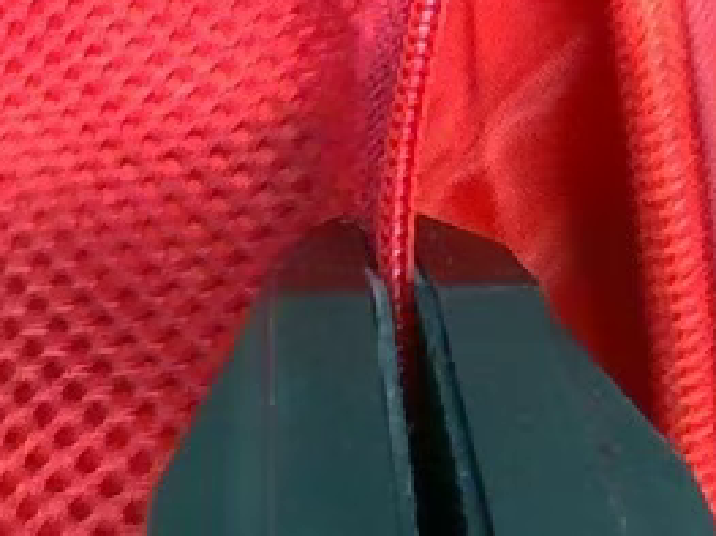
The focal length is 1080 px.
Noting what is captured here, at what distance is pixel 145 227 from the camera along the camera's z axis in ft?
0.354

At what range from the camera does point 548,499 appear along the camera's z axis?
0.064 metres

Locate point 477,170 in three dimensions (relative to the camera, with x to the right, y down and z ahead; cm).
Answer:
(1.2, -1.0, 10.9)

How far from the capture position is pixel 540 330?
0.240 feet

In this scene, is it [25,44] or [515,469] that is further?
[25,44]

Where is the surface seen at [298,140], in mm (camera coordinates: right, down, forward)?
(-6, -13, 106)

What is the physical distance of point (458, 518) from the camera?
6.6 centimetres

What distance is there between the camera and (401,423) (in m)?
0.068

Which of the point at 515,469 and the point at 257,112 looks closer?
the point at 515,469

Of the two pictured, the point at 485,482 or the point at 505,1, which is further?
the point at 505,1

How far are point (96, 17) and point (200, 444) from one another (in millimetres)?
65

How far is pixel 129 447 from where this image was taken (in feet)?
0.332

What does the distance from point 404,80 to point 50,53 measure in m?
0.043

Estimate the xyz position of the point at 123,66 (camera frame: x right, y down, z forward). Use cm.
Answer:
(-2.5, -2.2, 11.3)

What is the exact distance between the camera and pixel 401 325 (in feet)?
0.259

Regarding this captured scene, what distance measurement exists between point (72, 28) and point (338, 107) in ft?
0.108

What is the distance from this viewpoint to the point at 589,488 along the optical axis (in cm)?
6.5

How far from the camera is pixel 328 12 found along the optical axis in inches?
4.27

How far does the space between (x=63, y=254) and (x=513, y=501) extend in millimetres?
61

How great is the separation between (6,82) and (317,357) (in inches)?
2.46
